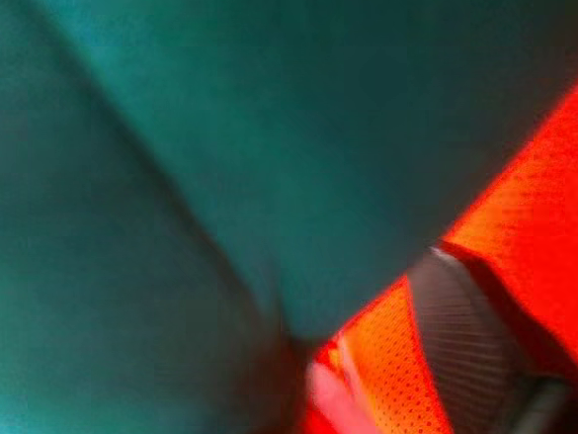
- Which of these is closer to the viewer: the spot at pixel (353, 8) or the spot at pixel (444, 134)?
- The spot at pixel (353, 8)
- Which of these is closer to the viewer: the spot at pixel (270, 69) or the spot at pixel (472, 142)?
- The spot at pixel (270, 69)
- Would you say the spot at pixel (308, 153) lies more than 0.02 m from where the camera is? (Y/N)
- Y
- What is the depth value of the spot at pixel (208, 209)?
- Approx. 0.045 m
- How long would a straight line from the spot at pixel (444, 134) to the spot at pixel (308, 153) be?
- Approx. 0.026 m
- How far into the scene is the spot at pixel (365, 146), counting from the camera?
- Approx. 0.055 m
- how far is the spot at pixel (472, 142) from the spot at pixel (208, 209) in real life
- Approx. 0.042 m
